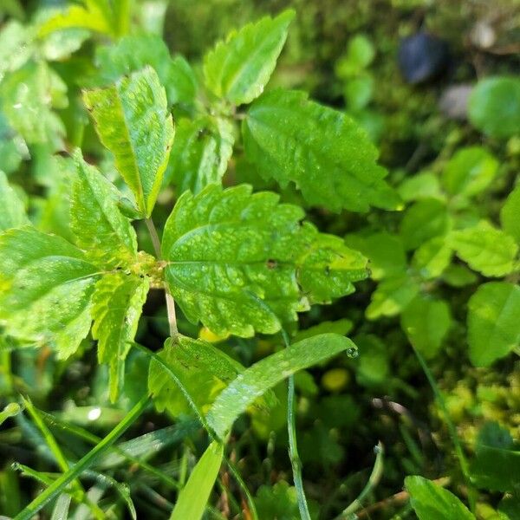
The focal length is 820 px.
From this photo, how wide is the green leaf at [250, 261] (centimeters)?
Answer: That'd be about 2.7 centimetres.
Before I do anything, I need to know how wide the dark blue object at [422, 57] is. Report lengths in centimeters.
Answer: 1.2 centimetres wide.
Okay, and how long is the green leaf at [250, 261] (centimeters)?
Answer: Maybe 3.8 centimetres.
camera to the dark blue object at [422, 57] distance pls
Report lengths in centimeters.
Answer: Approximately 21.1 centimetres.
